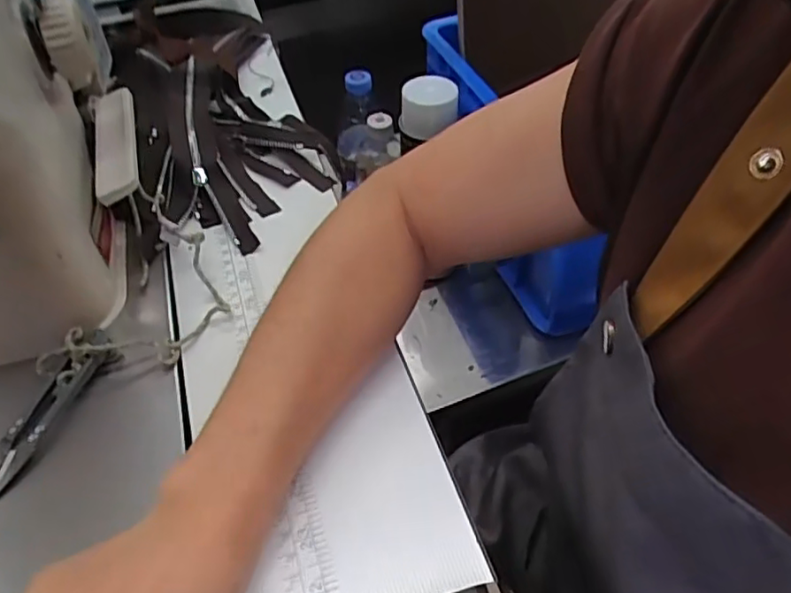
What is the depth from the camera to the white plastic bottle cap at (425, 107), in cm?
67.6
